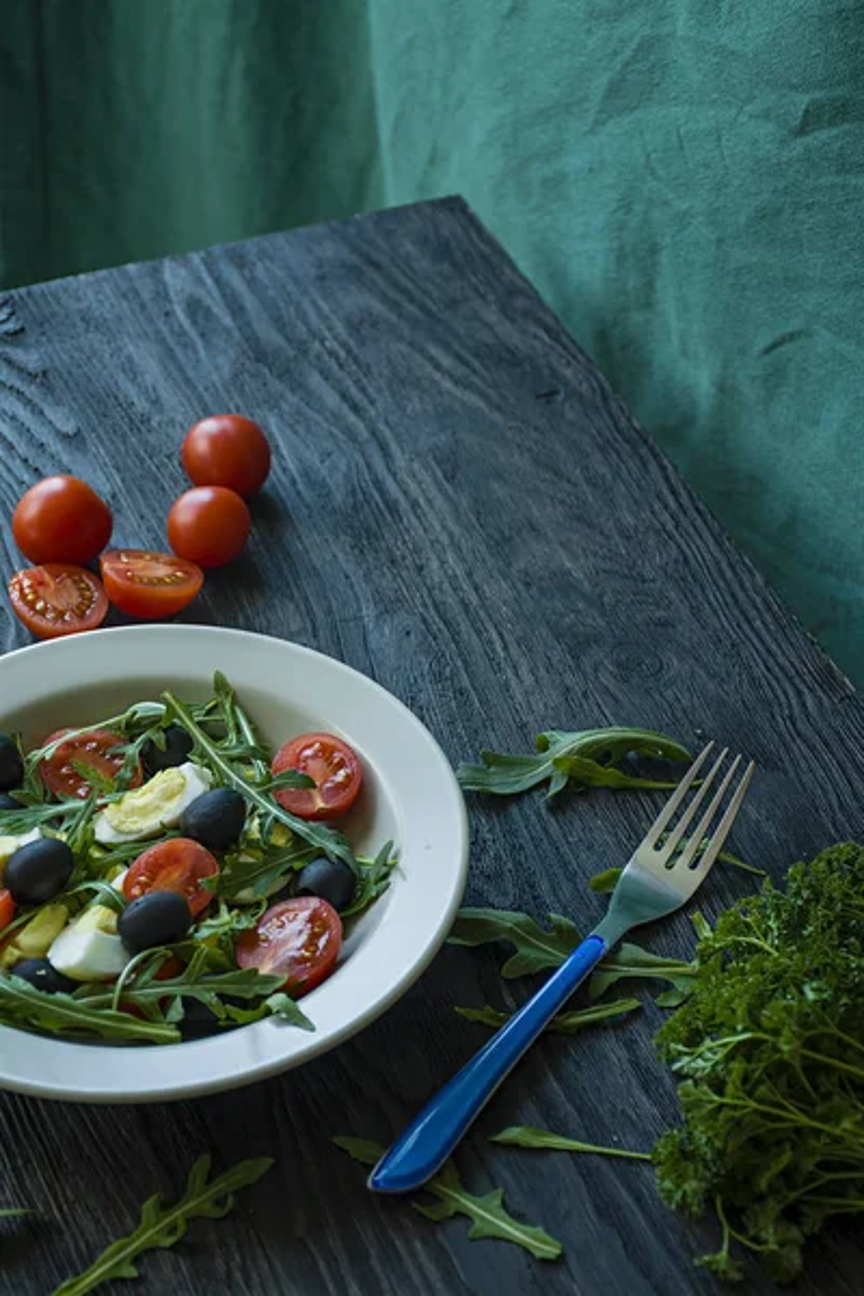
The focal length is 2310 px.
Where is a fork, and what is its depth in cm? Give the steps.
Location: (530, 1020)
Opposite edges: (387, 1189), (750, 765)
Apparent size = √((750 − 387)² + (1189 − 765)²) = 558 px
Real size ≈ 17.4 cm
Distance from the camera = focal length × real size ÷ apparent size = 2310 × 17.4 ÷ 558 = 72.0 cm
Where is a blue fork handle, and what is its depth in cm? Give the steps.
Location: (478, 1081)
Opposite edges: (383, 1191), (601, 936)
Apparent size = √((601 − 383)² + (1191 − 936)²) = 335 px
Real size ≈ 10.2 cm
Distance from the camera = focal length × real size ÷ apparent size = 2310 × 10.2 ÷ 335 = 70.3 cm
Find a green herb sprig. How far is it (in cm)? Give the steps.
Location: (571, 763)
Opposite edges: (456, 776), (685, 748)
Apparent size = √((685 − 456)² + (776 − 748)²) = 231 px
Real size ≈ 8.2 cm
Distance from the camera = focal length × real size ÷ apparent size = 2310 × 8.2 ÷ 231 = 82.0 cm
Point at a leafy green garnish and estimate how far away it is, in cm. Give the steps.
Location: (562, 947)
Opposite edges: (454, 923), (690, 983)
Apparent size = √((690 − 454)² + (983 − 923)²) = 244 px
Real size ≈ 7.9 cm
Distance from the camera = focal length × real size ÷ apparent size = 2310 × 7.9 ÷ 244 = 74.8 cm
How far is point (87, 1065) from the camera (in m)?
0.671
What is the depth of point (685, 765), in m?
0.834
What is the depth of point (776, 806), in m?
0.817
